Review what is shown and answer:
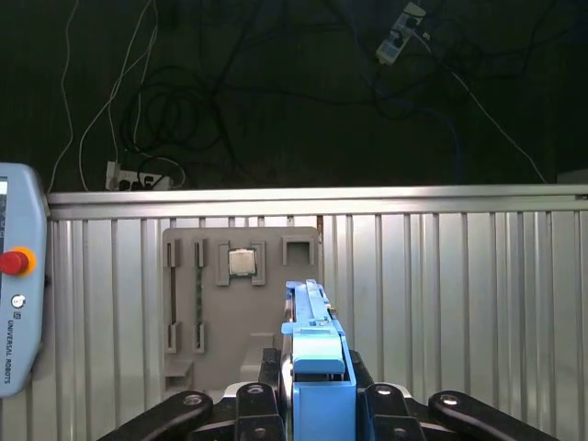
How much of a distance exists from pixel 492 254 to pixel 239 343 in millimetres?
367

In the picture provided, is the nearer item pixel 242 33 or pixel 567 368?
pixel 567 368

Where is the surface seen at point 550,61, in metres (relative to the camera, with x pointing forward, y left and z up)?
(1.346, -0.962, 0.615)

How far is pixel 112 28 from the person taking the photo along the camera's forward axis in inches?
52.45

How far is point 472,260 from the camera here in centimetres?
49.9

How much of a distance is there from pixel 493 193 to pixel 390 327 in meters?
0.233

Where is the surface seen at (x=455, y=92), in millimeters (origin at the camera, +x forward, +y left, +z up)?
(1339, -598, 494)

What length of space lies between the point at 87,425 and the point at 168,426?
51.8cm

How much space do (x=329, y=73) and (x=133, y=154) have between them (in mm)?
776

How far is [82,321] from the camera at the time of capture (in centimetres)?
48.9

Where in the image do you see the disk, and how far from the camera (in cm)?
(310, 313), 17.2 cm

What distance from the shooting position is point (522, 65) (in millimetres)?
1344

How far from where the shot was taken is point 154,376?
49.1 cm

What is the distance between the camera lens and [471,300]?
49.8cm

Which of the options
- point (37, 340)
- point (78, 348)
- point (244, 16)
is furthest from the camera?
point (244, 16)

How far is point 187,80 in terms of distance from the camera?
132.5cm

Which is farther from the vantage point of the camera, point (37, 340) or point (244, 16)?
point (244, 16)

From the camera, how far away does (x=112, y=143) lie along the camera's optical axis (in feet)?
4.344
